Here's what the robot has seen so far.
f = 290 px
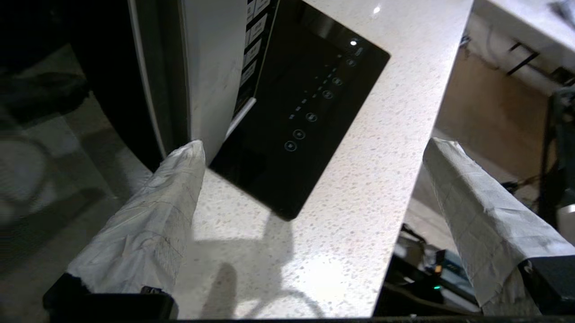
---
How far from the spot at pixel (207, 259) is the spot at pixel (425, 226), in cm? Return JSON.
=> {"answer_cm": 120.9}
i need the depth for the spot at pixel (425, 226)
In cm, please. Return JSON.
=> {"answer_cm": 124.1}
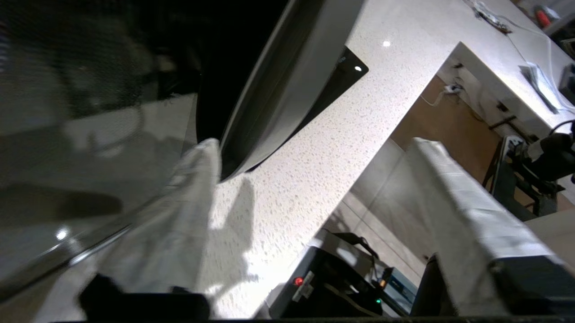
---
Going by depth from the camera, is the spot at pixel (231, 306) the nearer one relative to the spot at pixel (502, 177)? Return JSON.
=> {"answer": true}
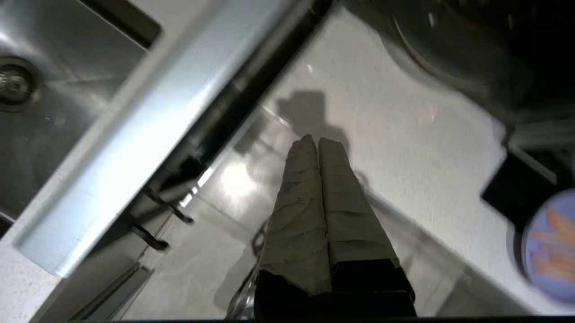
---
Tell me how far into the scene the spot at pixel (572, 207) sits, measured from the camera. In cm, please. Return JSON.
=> {"answer_cm": 50.3}
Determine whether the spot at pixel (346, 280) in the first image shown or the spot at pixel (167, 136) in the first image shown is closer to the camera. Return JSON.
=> {"answer": "spot at pixel (167, 136) in the first image shown"}
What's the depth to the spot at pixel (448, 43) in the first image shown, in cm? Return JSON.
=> {"answer_cm": 48.3}
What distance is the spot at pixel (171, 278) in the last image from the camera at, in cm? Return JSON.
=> {"answer_cm": 117.9}
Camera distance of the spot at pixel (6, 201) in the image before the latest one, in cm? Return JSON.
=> {"answer_cm": 23.7}
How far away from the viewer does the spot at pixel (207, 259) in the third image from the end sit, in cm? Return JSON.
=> {"answer_cm": 24.5}
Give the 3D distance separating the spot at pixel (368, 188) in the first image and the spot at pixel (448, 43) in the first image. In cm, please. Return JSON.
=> {"answer_cm": 34.0}
